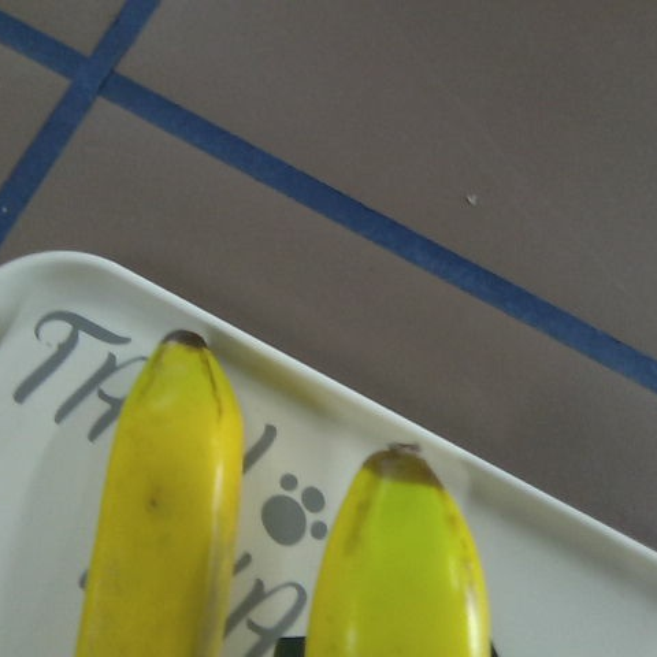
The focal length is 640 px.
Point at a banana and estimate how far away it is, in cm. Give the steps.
Position in the image: (162, 561)
Endpoints: (103, 489), (237, 508)
Apparent size = sqrt((237 - 103)^2 + (508 - 489)^2) = 135 px
Real size ≈ 3.3 cm
Depth = focal length * real size / apparent size = 640 * 3.3 / 135 = 15.6 cm
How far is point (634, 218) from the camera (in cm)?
20.8
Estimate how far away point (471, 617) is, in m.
0.133
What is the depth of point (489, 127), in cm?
21.1
